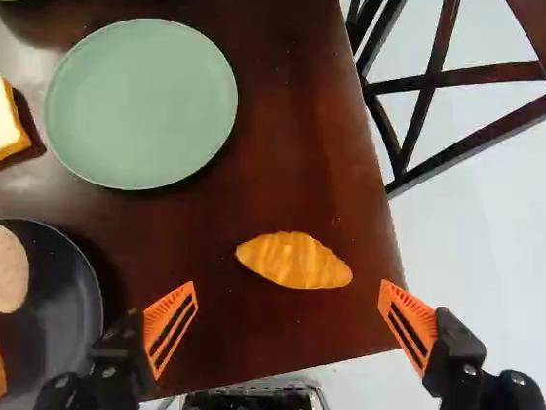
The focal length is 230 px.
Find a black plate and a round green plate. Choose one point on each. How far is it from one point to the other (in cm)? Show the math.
Black plate: at (50, 307), depth ≈ 27.3 cm
Round green plate: at (142, 103), depth ≈ 31.3 cm
Difference across the image ≈ 28.1 cm
Depth difference = 31.3 − 27.3 = 4.0 cm
Straight-line distance = √(difference across the image² + depth difference²) = √(28.1² + 4.0²) = 28.4 cm
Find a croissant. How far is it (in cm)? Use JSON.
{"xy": [294, 262], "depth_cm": 26.1}
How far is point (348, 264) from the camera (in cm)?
30.9
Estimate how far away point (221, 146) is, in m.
0.32
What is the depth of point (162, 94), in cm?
31.6
